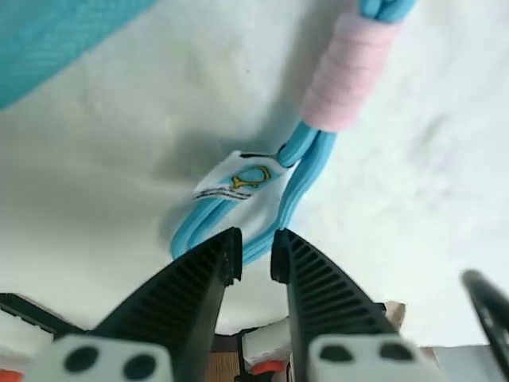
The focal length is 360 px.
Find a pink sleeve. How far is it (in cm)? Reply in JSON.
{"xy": [351, 67], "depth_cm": 9.9}
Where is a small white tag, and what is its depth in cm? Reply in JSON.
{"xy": [244, 173], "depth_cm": 12.7}
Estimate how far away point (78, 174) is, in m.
0.121
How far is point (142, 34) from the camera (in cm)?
9.0
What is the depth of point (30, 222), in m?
0.137
